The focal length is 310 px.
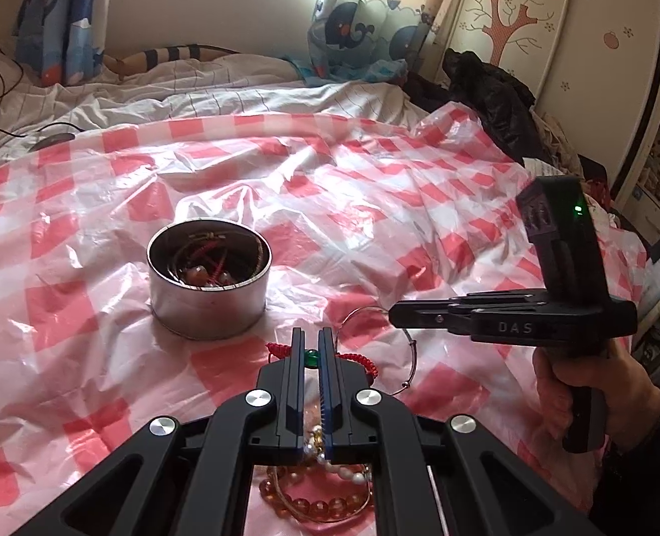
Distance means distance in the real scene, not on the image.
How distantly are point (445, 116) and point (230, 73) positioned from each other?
24.77 inches

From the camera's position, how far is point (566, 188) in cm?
14.1

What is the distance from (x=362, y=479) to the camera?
0.531 feet

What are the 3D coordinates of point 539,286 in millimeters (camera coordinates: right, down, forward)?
(305, 28, 373)

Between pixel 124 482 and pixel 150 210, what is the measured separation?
28.8cm

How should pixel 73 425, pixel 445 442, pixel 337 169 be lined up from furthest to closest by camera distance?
pixel 337 169 > pixel 73 425 > pixel 445 442

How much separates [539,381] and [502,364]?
0.232 feet

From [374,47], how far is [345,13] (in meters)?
0.24

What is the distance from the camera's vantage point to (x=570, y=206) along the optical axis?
0.14 m

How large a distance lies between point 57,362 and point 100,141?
373 millimetres

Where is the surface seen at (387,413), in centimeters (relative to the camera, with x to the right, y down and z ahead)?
(1.6, 3.8, 7.5)

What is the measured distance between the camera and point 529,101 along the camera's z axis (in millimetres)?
986

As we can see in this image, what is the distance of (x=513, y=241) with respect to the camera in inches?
19.24

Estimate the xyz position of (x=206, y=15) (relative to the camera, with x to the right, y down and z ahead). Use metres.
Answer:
(-0.385, -0.827, 0.698)

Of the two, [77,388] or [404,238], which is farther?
[404,238]

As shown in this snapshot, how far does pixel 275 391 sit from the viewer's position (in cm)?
8.7

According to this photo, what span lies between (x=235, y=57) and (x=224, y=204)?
75.9 cm

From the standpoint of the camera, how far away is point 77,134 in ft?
1.23

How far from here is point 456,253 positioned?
1.285ft

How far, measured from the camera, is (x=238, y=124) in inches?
18.77

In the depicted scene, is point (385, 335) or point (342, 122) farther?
point (342, 122)

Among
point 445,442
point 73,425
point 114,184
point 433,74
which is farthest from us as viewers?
point 433,74
